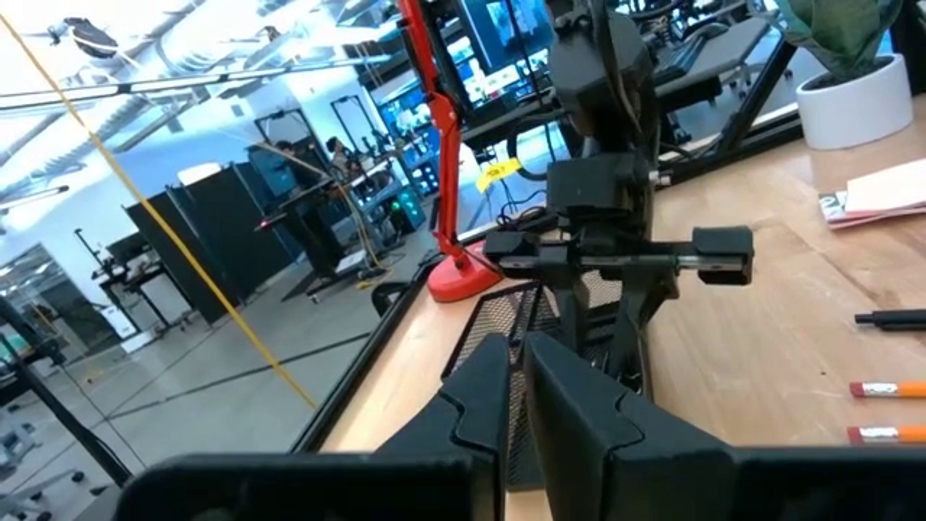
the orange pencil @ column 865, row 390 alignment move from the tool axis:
Right: 21.1 centimeters, down: 9.7 centimeters.
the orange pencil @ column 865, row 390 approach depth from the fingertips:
12.3 centimeters.
